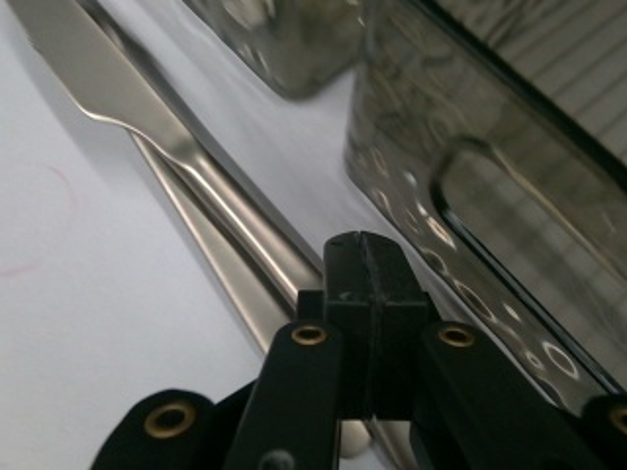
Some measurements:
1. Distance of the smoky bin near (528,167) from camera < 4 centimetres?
Nope
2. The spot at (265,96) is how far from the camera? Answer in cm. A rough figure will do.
15 centimetres
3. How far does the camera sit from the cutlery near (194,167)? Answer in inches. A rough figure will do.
5 inches
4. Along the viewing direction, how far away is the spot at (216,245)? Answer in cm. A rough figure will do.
13 centimetres
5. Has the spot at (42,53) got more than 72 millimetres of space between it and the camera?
Yep
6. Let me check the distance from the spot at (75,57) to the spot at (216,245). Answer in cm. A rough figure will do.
7 centimetres
